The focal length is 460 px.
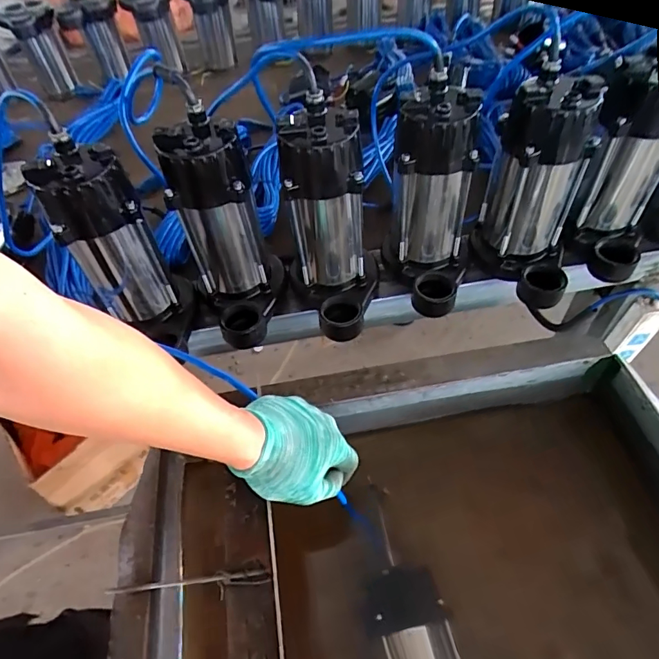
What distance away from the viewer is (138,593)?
425 millimetres

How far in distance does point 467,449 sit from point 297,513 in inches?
9.66

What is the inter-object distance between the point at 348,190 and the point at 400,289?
187mm

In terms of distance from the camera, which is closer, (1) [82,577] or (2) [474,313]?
(1) [82,577]

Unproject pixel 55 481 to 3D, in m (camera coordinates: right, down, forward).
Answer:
(-0.667, 0.369, 1.123)

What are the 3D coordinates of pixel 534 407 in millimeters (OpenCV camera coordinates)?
(279, 106, 628)

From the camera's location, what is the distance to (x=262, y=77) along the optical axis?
1307mm

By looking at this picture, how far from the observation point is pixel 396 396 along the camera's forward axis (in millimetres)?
562

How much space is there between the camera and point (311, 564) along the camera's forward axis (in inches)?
22.28

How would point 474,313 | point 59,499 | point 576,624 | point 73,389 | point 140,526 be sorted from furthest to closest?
point 474,313, point 59,499, point 576,624, point 140,526, point 73,389

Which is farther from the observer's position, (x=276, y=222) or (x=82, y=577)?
(x=82, y=577)

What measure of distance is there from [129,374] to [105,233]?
261mm

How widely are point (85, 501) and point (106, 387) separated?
115.5 cm

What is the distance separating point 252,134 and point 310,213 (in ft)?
1.728

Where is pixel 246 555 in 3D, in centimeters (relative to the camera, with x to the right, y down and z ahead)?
(-8.1, 22.0, 45.0)

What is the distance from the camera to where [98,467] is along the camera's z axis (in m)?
1.223

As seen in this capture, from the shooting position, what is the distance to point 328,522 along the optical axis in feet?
1.942

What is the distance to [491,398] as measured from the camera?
0.605 meters

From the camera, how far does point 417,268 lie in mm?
634

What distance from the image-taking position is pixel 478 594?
1.815ft

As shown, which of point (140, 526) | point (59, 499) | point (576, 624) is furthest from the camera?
point (59, 499)

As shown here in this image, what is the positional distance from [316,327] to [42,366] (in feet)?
1.437
